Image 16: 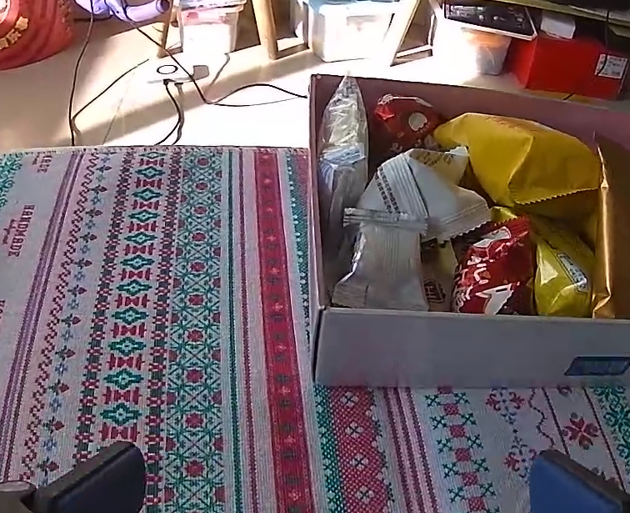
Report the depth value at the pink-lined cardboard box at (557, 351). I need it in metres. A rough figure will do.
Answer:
0.24 m
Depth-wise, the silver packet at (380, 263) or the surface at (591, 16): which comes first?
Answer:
The silver packet at (380, 263)
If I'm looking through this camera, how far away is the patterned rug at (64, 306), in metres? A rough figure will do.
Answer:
0.28 m
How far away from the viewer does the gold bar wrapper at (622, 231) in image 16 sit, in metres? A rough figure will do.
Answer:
0.26 m
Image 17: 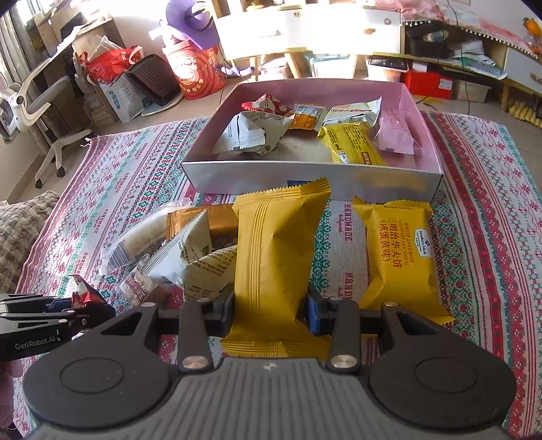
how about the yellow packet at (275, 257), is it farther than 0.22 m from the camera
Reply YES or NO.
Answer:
NO
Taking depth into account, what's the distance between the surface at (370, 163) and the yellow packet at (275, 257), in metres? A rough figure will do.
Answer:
0.16 m
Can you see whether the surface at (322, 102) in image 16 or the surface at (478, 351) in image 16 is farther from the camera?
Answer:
The surface at (322, 102) in image 16
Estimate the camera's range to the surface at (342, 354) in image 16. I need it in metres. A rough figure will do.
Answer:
0.24 m
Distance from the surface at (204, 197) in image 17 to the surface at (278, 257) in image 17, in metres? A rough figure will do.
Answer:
0.18 m
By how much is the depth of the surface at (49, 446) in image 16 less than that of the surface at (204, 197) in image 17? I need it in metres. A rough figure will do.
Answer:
0.05 m
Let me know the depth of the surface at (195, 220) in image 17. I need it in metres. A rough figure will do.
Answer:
0.20 m
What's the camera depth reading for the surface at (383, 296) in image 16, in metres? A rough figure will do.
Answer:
0.25 m
